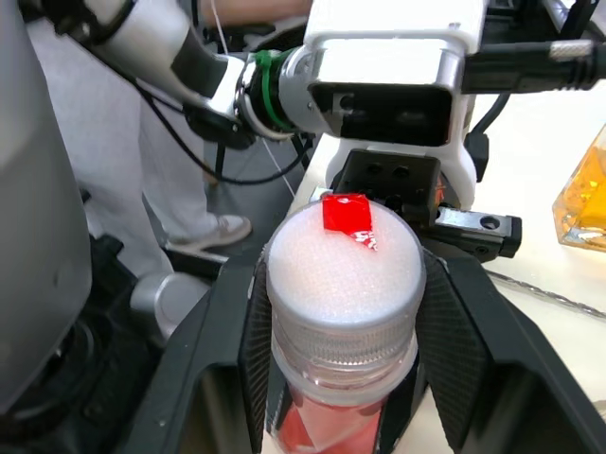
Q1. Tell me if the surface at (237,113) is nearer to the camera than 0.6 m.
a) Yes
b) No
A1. a

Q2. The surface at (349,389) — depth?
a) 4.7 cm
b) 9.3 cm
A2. b

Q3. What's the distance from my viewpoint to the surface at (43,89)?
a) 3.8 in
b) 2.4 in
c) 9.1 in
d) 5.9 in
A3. c

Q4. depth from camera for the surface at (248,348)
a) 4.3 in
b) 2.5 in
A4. b

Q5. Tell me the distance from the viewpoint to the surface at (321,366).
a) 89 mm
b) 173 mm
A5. a

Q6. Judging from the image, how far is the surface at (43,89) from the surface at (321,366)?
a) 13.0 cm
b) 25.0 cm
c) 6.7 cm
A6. b

